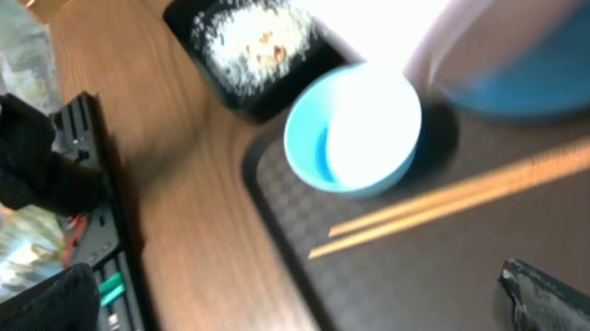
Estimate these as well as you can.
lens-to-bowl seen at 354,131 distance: 15 inches
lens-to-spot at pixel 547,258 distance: 11 inches
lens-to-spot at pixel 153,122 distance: 21 inches
